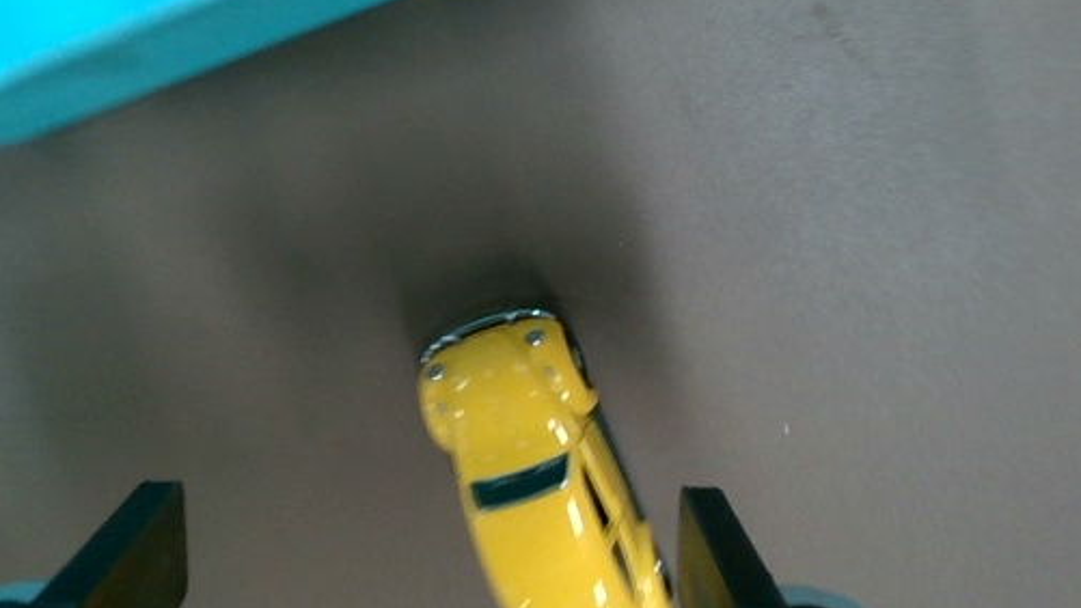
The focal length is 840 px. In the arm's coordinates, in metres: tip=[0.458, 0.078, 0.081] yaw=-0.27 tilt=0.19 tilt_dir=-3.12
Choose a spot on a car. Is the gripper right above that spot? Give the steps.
Car: at (544, 494)
Spot straight below the gripper: (492, 385)
Offset right in the picture: about 0.015 m
Offset up in the picture: about -0.024 m
Picture right, in the arm's axes = (cos(yaw), sin(yaw)) = (cos(-0.27), sin(-0.27)) = (0.964, -0.267)
Picture up, in the arm's axes = (-sin(yaw), cos(yaw)) = (0.267, 0.964)
Move = offset right * picture right + offset up * picture up = 0.015 * (0.964, -0.267) + (-0.024) * (0.267, 0.964) = (0.008, -0.027) m
Target = tip + move = (0.458, 0.078) + (0.008, -0.027) = (0.466, 0.051) m
Length of the move = sqrt(0.008^2 + (-0.027)^2) = 0.028 m
Lined up (within 0.02 m)? 0.028 >= 0.02, so no
